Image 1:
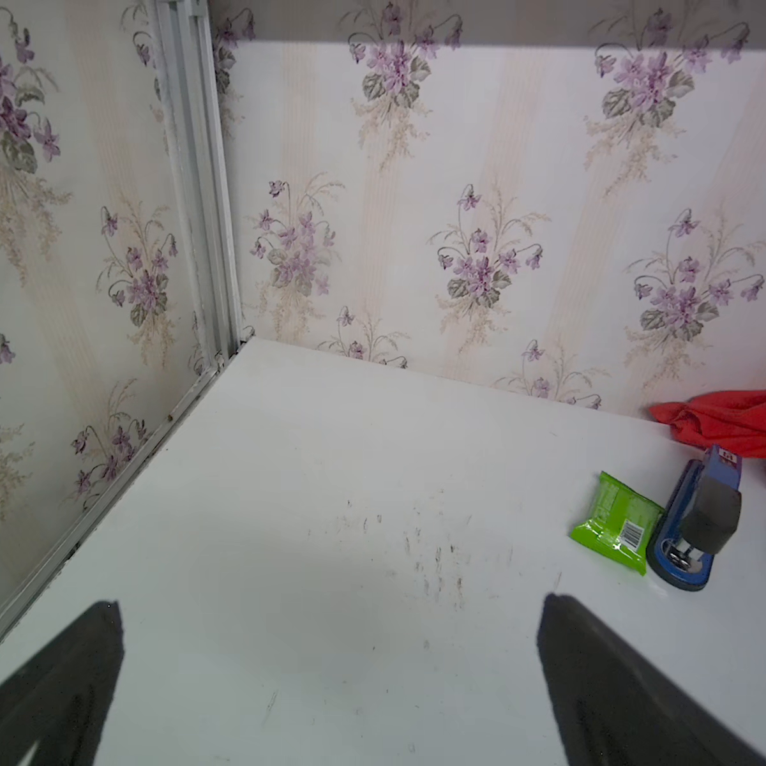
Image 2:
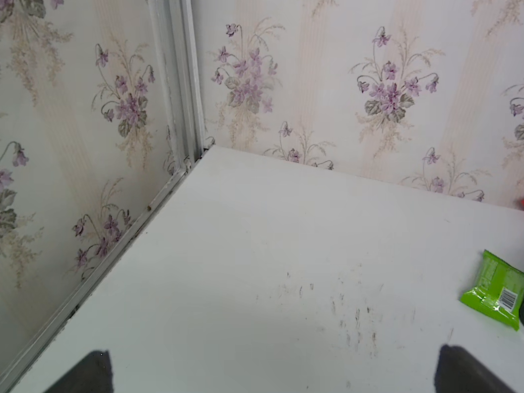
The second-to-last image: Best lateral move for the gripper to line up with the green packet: right.
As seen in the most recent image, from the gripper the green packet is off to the right.
